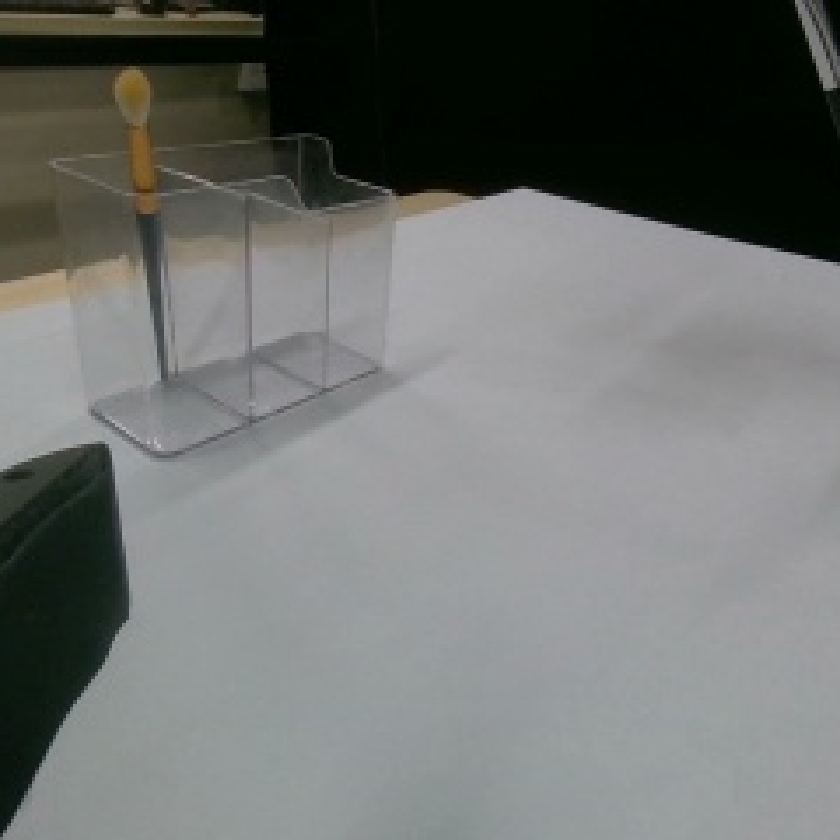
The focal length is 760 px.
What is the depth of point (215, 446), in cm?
30.3
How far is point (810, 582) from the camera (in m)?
0.260
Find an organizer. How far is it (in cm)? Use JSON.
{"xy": [229, 285], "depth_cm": 27.9}
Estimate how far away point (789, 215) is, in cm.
108.5
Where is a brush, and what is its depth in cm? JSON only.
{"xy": [131, 89], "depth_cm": 21.0}
